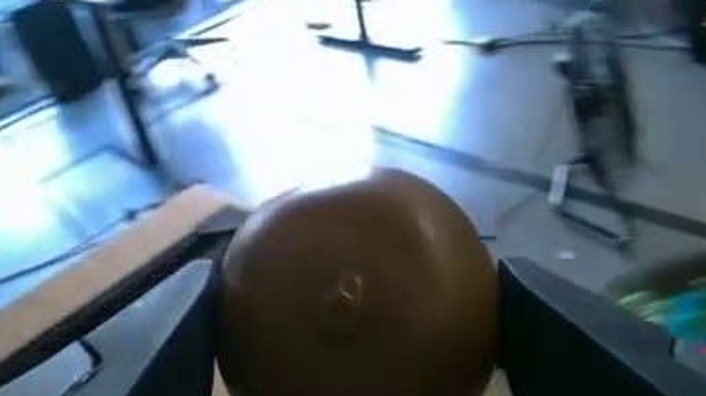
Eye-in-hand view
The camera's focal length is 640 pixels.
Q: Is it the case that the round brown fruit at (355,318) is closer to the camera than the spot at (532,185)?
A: Yep.
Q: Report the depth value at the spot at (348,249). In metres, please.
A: I'd say 0.09 m.
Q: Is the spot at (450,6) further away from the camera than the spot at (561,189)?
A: Yep.
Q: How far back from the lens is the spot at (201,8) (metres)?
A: The spot at (201,8) sits about 4.04 m away.
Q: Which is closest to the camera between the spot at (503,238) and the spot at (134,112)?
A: That would be the spot at (503,238).
